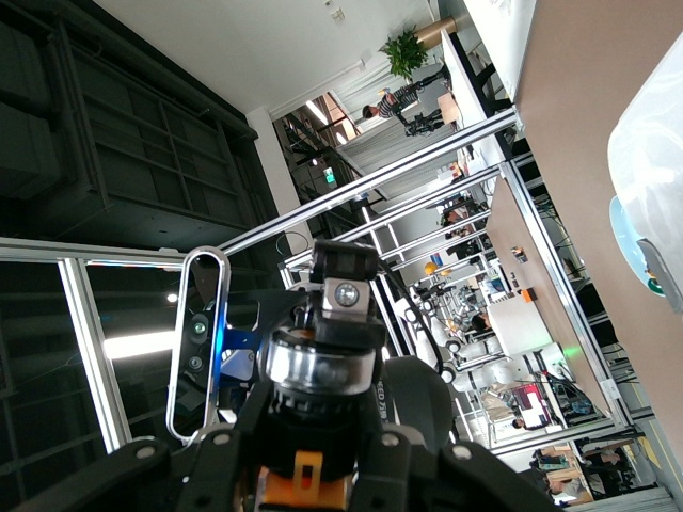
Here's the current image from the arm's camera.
Prompt: Tell me which of the surface at <566, 335> and the surface at <342, 285> is more distant from the lens.
Response: surface at <566, 335>

Prompt: How far into the scene is the surface at <281, 341>, counting from the camera (centimetres)? Leave out the unit.
Response: 13.5

Prompt: dist the surface at <333, 473> to the surface at <566, 335> (centimetres)? Leave out the unit.
Response: 231.0

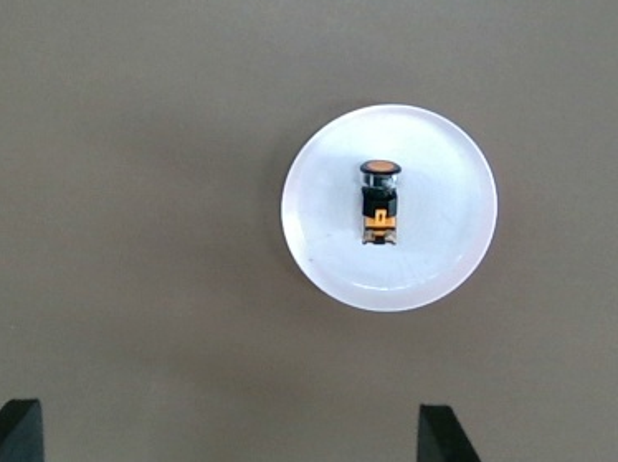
Prompt: How far into the scene is the surface at <489, 416>, counting from the camera (centimetres)? Leave out the unit.
Response: 63.3

Prompt: dist the surface at <33, 104> to the surface at <189, 245> (centimetres)? Leave out the unit.
Response: 18.9

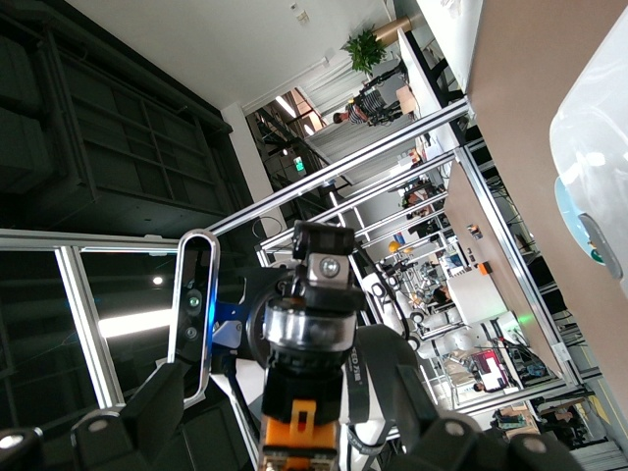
Prompt: How far into the scene is the surface at <176, 415>, counting from the camera (centimetres)? Leave out the unit.
Response: 14.3

Prompt: dist the surface at <176, 415> to the surface at <282, 202> (centimetres)? Leave out the unit.
Response: 133.8

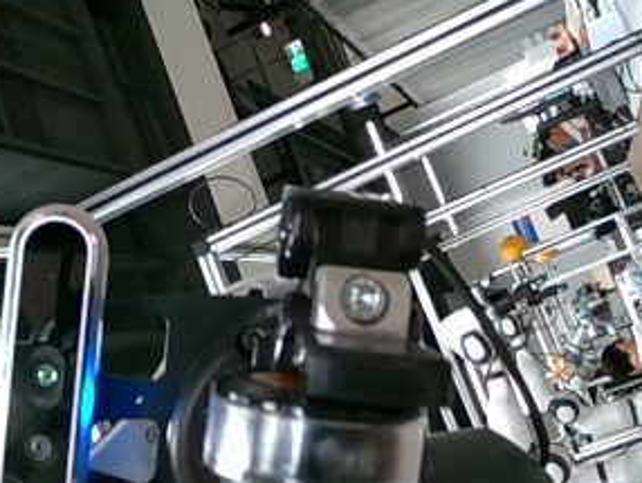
Prompt: How far into the scene is the surface at <16, 243>, counting from the camera (centimetres)? Leave out the unit.
Response: 25.7

Prompt: dist the surface at <299, 416> to the surface at <86, 427> (centimetres)? Leave out the unit.
Response: 12.5

